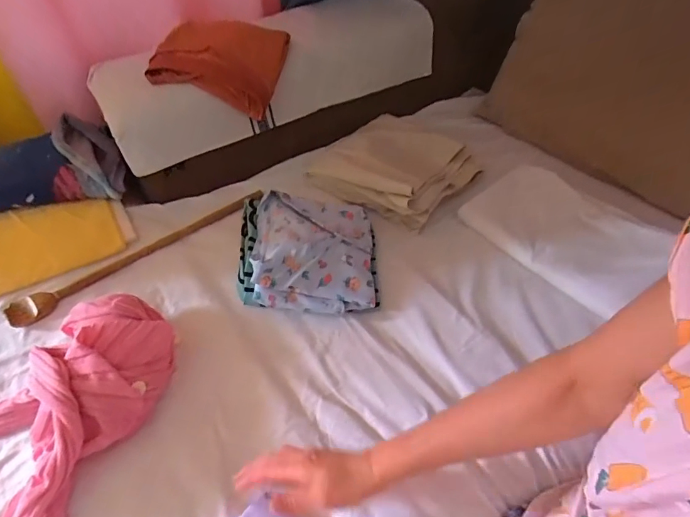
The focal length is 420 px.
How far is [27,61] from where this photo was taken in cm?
78.2

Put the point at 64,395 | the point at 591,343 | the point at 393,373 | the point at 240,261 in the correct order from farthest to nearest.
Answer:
1. the point at 240,261
2. the point at 393,373
3. the point at 64,395
4. the point at 591,343

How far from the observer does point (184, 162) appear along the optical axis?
74.5cm

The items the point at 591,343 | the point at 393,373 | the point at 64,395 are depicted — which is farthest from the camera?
the point at 393,373

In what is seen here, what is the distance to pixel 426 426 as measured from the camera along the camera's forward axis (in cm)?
44.3

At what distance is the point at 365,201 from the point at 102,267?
462mm

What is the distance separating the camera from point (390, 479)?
0.438 m

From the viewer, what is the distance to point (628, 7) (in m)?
0.994

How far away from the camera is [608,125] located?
1.054 meters

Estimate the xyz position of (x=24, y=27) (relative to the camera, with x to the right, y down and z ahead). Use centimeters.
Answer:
(-59.2, -42.6, 72.5)

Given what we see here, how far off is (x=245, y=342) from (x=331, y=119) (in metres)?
0.525

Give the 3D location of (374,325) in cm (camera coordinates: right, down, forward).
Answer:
(4.5, 10.7, 66.2)

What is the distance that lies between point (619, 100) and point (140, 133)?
105.5 cm

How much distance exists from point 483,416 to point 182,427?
0.356 metres

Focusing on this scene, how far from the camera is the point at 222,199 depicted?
2.621 feet

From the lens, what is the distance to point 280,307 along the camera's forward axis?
628 millimetres

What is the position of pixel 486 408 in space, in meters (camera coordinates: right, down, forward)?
(0.142, 0.152, 0.432)

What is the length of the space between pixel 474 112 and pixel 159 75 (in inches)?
29.17

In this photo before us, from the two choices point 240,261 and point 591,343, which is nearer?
point 591,343

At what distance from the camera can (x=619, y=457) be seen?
0.369 meters

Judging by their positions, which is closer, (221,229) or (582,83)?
(221,229)

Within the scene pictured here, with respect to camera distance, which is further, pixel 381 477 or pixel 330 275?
pixel 330 275

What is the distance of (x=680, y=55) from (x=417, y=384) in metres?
1.022
